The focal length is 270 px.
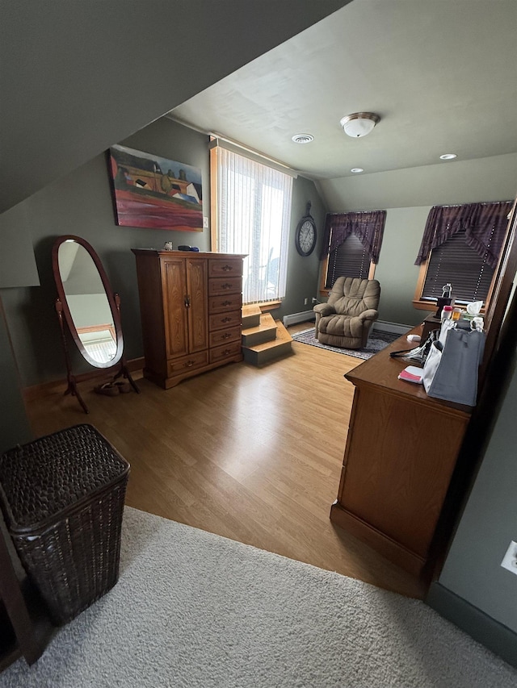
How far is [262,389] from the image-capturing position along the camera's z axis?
2658 mm

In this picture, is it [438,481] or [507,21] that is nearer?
[438,481]

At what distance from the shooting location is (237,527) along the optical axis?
132cm

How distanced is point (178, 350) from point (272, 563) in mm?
1880

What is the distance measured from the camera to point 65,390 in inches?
94.0

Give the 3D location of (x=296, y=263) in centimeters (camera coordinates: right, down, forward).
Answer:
(69, -145, 484)

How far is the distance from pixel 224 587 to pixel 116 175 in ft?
9.74

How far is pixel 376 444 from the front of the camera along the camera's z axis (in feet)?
3.77

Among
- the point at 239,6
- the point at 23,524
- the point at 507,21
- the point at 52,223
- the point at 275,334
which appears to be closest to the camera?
the point at 239,6

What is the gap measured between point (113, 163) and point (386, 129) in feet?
8.52

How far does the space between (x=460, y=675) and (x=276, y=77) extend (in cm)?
322

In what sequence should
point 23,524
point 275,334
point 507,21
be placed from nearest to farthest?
point 23,524
point 507,21
point 275,334

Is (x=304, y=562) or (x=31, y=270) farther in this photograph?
(x=31, y=270)

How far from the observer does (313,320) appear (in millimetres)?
5543

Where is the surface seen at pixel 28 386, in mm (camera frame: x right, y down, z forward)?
(-1900, 354, 2221)

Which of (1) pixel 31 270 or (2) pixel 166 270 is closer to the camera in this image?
(1) pixel 31 270

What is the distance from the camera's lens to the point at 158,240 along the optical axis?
2.77 m

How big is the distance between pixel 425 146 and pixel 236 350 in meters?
3.15

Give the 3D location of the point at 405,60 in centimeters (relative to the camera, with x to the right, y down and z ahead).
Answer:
(95, -183, 173)

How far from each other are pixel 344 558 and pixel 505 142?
13.7 ft

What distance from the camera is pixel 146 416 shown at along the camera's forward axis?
7.02 feet

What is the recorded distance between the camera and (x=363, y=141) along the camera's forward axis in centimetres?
296

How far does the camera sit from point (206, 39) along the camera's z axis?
1.74ft
